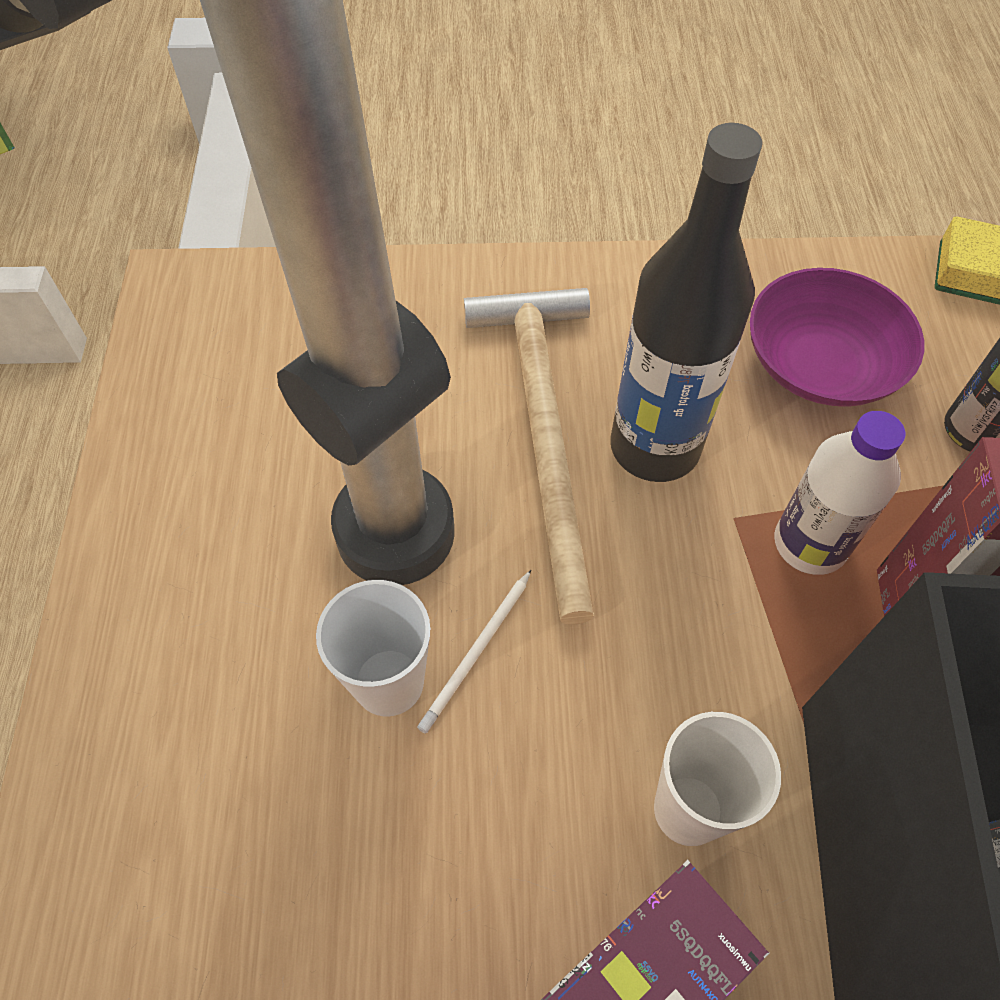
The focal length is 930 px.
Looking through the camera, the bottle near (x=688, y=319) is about 59.2 centimetres away.
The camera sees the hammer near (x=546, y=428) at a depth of 75.2 centimetres.
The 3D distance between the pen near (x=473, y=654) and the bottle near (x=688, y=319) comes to 27.8 centimetres.
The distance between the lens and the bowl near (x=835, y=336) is 82.8 centimetres.
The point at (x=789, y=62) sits 228.8 centimetres from the camera.
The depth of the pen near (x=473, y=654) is 67.3 centimetres.
